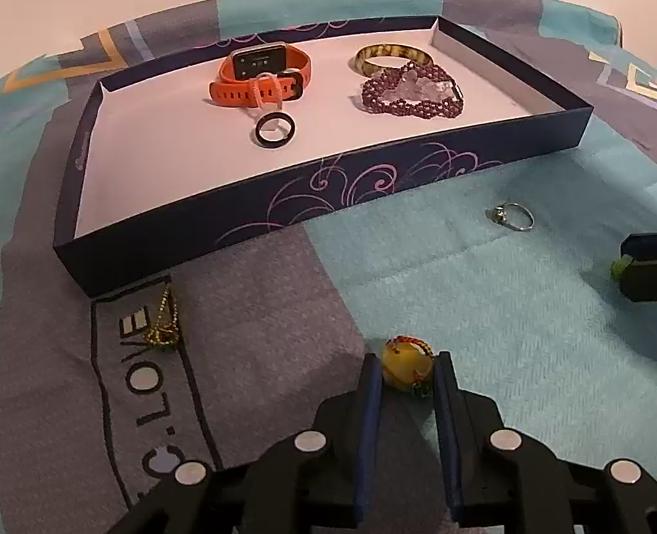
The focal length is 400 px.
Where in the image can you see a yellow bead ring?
(405,365)

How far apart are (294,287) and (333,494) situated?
0.093 metres

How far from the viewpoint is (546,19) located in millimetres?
414

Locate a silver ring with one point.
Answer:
(514, 217)

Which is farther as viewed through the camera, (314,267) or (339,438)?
(314,267)

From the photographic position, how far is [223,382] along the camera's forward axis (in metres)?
0.129

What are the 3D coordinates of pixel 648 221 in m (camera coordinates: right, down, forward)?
(0.182, -0.027, 0.171)

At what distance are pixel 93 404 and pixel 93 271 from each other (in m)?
0.053

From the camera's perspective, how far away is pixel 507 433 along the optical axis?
0.074 meters

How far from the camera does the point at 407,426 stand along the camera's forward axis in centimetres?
11.7

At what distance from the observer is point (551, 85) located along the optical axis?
21.9cm

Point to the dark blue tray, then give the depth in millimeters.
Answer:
(401, 172), 175 millimeters

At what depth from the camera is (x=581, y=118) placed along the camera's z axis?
0.637ft

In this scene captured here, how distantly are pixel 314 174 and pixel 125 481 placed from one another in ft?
0.442

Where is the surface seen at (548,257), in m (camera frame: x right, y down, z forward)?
(0.099, -0.005, 0.158)

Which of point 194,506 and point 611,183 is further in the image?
point 611,183

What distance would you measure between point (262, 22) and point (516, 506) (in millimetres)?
416

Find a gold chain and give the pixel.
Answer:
(164, 323)

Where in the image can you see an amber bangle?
(392, 57)

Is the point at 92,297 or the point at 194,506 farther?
the point at 92,297

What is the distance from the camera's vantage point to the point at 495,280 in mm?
151

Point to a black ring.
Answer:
(274,131)

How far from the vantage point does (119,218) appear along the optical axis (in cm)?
18.1
